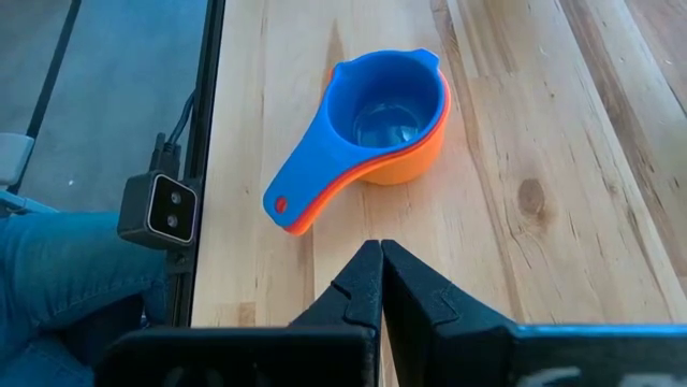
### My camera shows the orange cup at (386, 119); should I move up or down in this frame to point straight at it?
up

